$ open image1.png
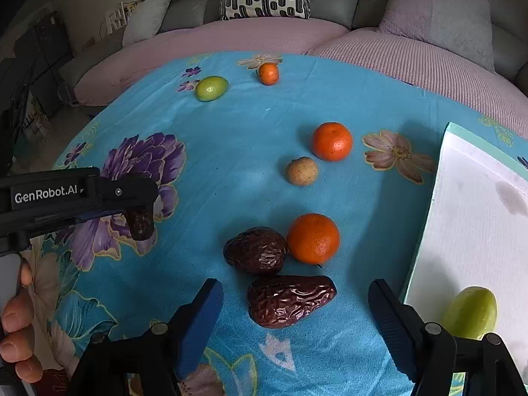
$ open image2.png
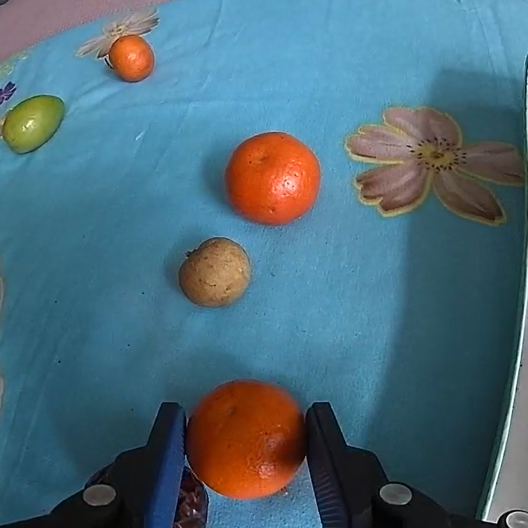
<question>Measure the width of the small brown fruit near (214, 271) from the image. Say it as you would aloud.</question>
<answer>One inch.</answer>
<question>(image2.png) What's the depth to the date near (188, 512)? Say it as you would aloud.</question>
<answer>Five inches.</answer>
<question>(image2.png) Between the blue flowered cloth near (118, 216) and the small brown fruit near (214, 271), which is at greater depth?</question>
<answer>The blue flowered cloth.</answer>
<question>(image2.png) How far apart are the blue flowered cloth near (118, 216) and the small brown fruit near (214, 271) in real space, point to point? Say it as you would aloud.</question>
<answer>Three inches.</answer>
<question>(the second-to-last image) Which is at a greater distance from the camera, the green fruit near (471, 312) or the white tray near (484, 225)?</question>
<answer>The white tray.</answer>
